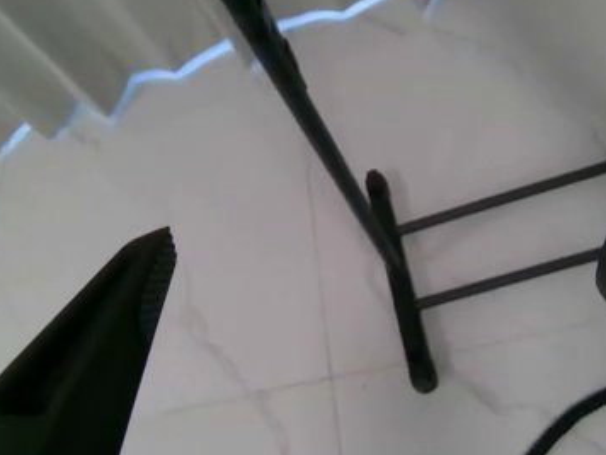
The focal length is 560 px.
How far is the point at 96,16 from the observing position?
124.4 centimetres

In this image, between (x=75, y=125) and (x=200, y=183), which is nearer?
(x=200, y=183)

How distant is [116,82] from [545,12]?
977mm

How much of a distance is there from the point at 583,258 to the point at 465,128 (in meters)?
0.33

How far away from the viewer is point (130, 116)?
4.527ft

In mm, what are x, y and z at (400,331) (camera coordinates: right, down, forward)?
(154, 163, 847)

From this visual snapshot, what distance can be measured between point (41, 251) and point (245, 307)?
55.3 centimetres

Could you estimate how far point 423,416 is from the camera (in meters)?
0.81

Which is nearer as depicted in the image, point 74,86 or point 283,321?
point 283,321

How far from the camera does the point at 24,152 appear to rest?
4.787 ft

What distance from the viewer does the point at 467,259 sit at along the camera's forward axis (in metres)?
0.89

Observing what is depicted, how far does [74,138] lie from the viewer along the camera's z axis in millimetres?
1416

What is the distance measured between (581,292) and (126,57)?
1113mm

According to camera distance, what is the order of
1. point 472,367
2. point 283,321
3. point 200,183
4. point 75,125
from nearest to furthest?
point 472,367
point 283,321
point 200,183
point 75,125

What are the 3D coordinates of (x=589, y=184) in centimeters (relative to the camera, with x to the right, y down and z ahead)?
(47.1, -7.0, 87.6)

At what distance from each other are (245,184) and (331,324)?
36.9 centimetres

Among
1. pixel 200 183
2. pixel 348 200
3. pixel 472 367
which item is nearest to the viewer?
pixel 348 200

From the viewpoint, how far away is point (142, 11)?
123.6 centimetres

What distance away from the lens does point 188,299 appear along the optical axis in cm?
106.6

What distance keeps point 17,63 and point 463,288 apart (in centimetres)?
108.3

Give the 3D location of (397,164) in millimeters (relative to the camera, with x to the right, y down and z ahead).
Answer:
(179, -117, 1034)

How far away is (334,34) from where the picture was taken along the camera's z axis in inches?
49.54

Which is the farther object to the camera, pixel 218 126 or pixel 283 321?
pixel 218 126
